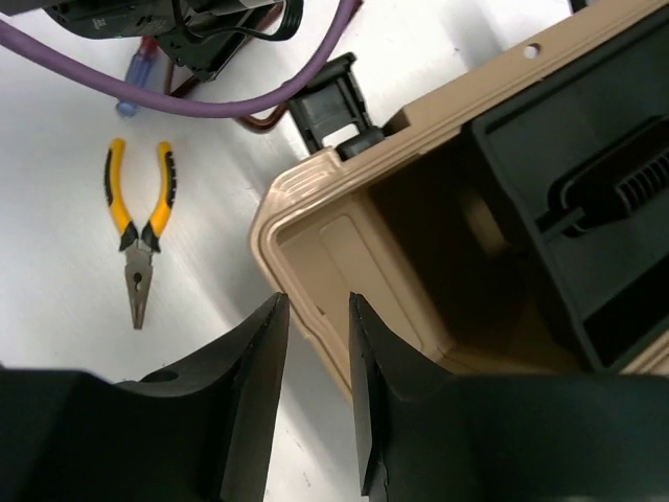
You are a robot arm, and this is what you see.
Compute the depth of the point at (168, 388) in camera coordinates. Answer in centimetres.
6.6cm, roughly.
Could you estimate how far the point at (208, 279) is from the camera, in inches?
Roughly 14.9in from the viewpoint.
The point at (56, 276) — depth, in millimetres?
I'd say 348mm.
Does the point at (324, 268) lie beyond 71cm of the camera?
No
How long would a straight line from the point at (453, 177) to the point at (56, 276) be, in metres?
Straight line: 0.388m.
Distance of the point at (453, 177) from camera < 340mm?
No
